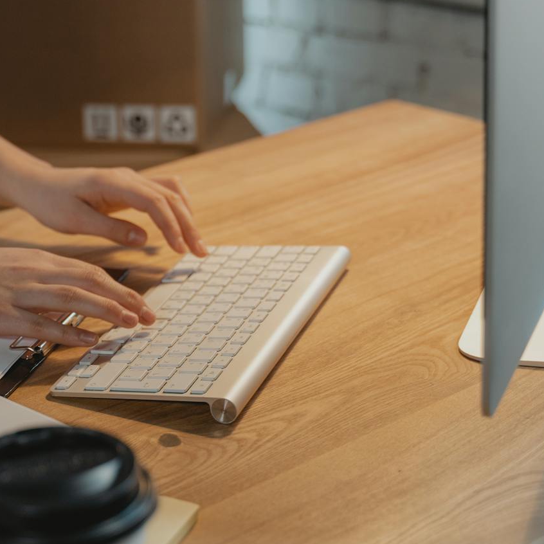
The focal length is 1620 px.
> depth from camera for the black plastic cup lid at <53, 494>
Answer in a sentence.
The distance between the lens and the black plastic cup lid at <53, 494> is 0.741 m.
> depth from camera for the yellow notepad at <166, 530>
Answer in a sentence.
The distance between the lens and the yellow notepad at <166, 530> is 0.919 m.
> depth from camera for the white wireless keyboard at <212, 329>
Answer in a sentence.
The distance between the lens and the white wireless keyboard at <212, 329> is 1.135 m.
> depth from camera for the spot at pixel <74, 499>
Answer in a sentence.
The distance between the lens and the spot at pixel <74, 499> is 0.740 m.
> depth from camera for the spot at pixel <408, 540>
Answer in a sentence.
The distance between the lens and the spot at pixel <408, 540> is 0.913 m.
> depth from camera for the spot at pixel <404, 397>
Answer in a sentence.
The distance between the lens and the spot at pixel <404, 397> is 1.057 m.
